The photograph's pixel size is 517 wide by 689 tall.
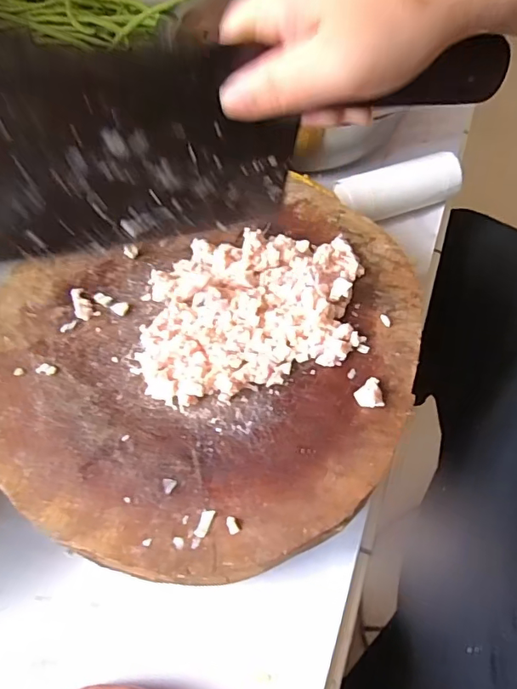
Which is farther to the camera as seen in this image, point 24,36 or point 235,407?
point 235,407

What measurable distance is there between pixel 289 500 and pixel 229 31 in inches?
9.16

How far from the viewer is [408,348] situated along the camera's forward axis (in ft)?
1.085

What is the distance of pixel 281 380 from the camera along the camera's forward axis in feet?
1.043

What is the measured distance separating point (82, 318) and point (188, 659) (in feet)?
0.773

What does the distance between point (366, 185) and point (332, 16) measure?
1.004 feet

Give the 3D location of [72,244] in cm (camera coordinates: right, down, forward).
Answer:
(-9.9, -5.3, 26.7)

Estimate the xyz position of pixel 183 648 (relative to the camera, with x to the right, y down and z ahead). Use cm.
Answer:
(-4.9, 19.7, 32.4)

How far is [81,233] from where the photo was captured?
26.3cm

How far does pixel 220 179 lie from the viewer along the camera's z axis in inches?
10.34

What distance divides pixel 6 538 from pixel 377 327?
304mm

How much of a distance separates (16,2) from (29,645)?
0.805m

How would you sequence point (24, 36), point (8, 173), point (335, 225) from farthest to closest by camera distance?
1. point (335, 225)
2. point (8, 173)
3. point (24, 36)

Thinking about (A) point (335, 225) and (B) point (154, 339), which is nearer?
(B) point (154, 339)

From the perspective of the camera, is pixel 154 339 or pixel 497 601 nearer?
pixel 497 601

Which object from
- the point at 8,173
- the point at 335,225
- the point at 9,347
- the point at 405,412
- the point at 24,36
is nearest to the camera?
the point at 24,36

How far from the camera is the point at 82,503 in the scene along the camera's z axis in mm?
283

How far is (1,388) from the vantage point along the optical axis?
1.055 feet

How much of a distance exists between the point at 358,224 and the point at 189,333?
0.164 metres

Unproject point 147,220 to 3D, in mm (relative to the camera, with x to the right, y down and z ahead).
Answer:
(-60, -67, 269)

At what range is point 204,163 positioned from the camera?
0.252m

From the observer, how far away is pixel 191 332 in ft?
1.076

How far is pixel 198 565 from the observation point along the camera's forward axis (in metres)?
0.267
